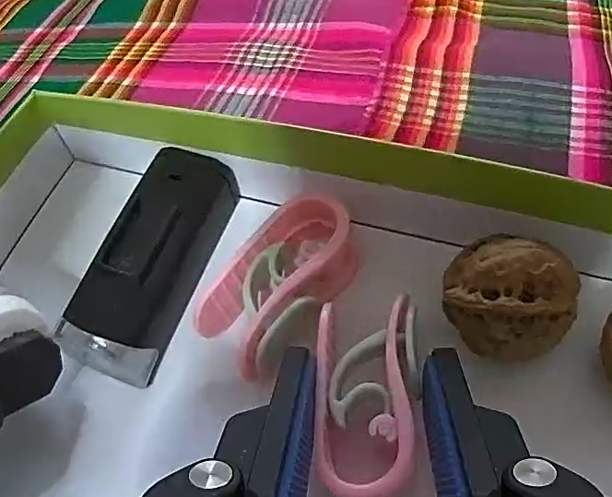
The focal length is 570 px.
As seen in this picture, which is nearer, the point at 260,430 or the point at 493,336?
the point at 260,430

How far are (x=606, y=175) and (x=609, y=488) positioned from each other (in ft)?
0.31

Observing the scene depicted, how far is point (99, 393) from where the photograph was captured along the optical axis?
5.71 inches

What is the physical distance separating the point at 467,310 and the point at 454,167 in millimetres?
33

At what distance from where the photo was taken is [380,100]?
0.19m

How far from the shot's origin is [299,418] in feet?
0.32

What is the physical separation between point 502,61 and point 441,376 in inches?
5.22

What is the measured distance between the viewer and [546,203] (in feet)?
0.40

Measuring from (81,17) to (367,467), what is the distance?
0.26m

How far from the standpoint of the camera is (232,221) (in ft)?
0.54

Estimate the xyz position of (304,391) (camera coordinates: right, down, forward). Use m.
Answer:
(-0.001, 0.027, 0.106)

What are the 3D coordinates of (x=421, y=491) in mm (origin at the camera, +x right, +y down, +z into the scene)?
(25, 55, 117)

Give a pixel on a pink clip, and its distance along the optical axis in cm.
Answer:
(368, 416), 11.8 cm

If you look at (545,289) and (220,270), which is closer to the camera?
(545,289)

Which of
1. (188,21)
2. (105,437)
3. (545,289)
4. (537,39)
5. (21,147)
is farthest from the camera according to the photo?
(188,21)

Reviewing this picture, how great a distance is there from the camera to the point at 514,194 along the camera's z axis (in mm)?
123

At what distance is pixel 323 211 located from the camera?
5.59 inches

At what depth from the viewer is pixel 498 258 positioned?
118 mm
